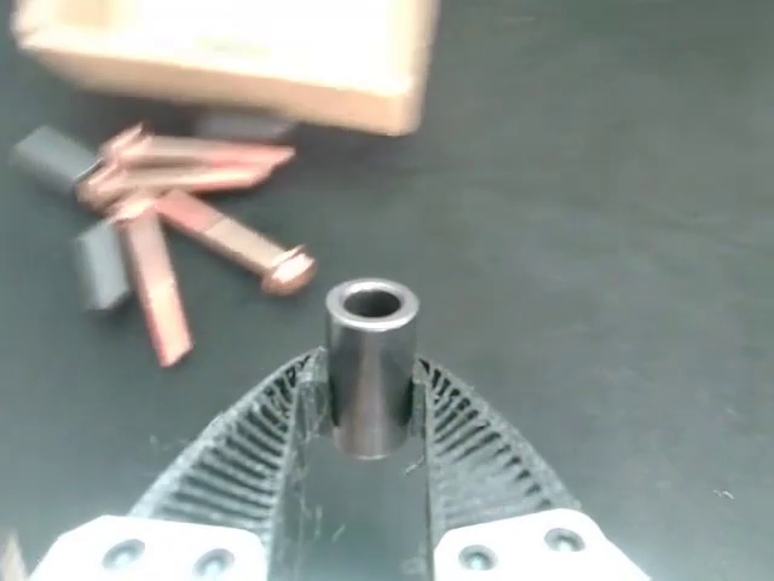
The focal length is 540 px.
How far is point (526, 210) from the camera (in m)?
0.246
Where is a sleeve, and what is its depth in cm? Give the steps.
Location: (371, 351)
Endpoints: (328, 369), (413, 369)
Apparent size = 413 - 328 = 85 px
Real size ≈ 1.8 cm
Depth = focal length · real size / apparent size = 540 · 1.8 / 85 = 11.4 cm
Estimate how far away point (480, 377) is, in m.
0.236
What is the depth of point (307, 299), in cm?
24.5
